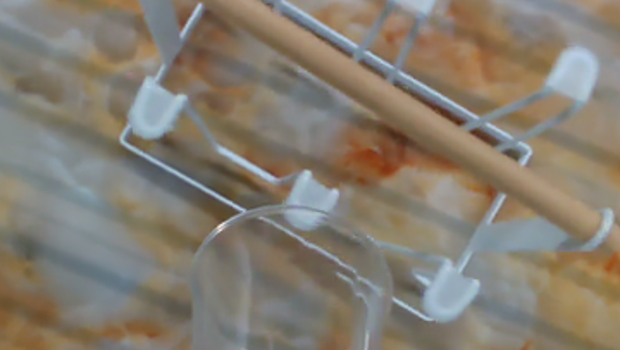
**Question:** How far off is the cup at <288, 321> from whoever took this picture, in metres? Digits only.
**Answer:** 0.444

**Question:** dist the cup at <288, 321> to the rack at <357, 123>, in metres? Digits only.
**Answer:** 0.149

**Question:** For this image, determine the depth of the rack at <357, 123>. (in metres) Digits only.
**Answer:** 0.522

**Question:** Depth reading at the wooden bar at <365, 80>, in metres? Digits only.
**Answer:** 0.329

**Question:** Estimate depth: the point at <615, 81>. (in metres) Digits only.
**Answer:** 0.540

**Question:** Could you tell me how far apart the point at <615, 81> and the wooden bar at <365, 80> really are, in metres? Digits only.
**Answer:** 0.280

